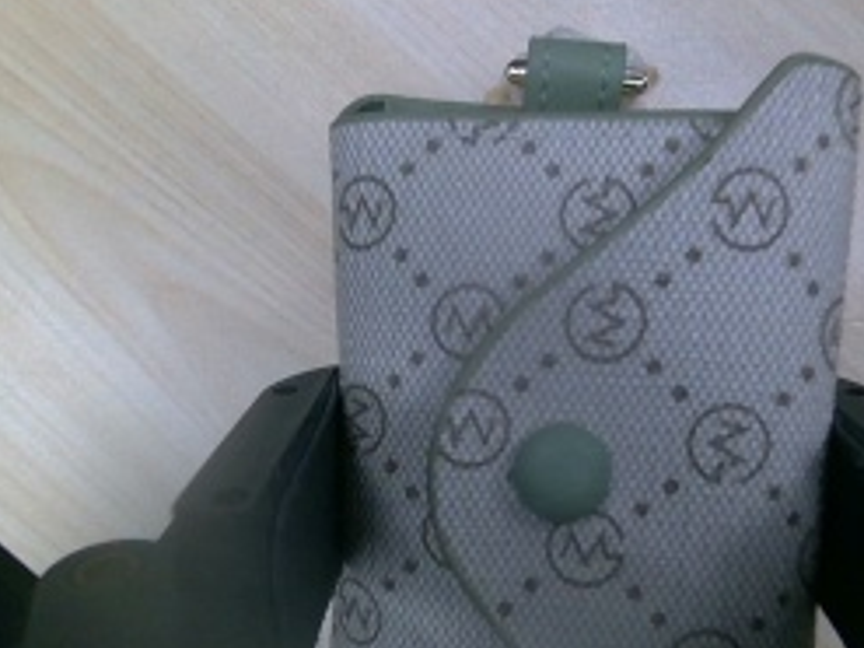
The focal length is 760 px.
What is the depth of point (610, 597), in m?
0.078
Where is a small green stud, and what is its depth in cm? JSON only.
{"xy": [561, 457], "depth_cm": 7.5}
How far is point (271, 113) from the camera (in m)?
0.149
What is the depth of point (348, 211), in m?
0.080
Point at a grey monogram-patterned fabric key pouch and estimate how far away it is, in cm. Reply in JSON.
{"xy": [592, 250], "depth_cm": 7.3}
